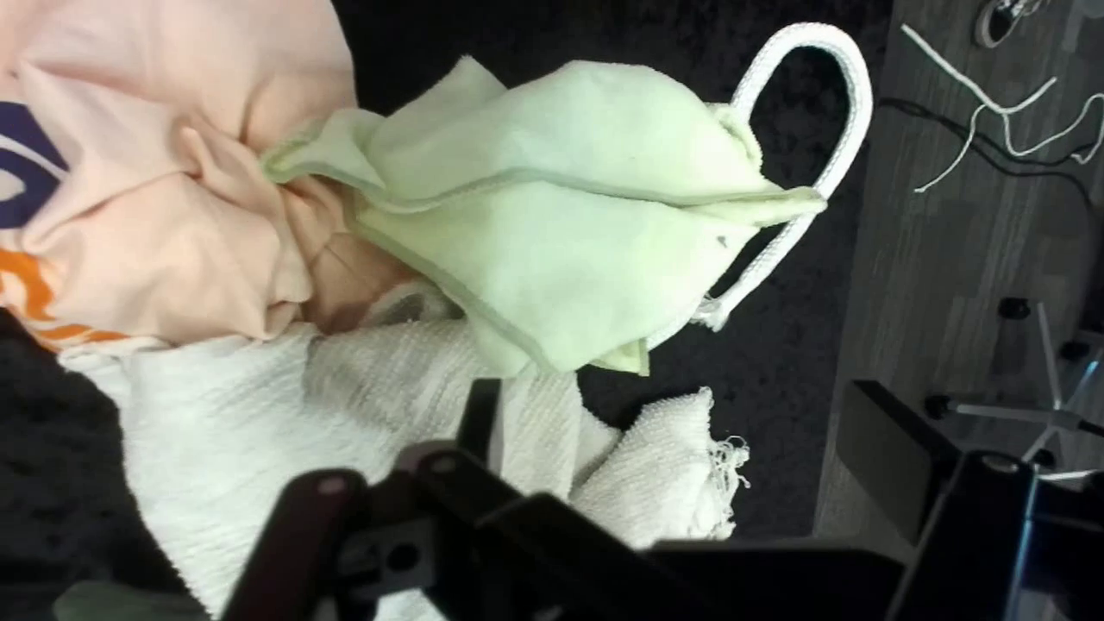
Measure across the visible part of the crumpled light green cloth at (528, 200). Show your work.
Actual size ~ 12.6 cm
Edge pixels: (447, 295), (645, 66)
Size in the image = sqrt((645 - 447)**2 + (295 - 66)**2) = 303 px
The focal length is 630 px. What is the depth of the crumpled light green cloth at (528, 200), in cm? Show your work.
Distance = focal length * actual size / size in the image = 630 * 12.6 / 303 = 26.2 cm
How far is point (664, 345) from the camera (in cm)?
40.3
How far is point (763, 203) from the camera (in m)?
0.278
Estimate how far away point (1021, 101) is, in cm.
174.7
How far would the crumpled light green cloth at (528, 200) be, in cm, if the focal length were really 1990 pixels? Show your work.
Distance = focal length * actual size / size in the image = 1990 * 12.6 / 303 = 82.8 cm
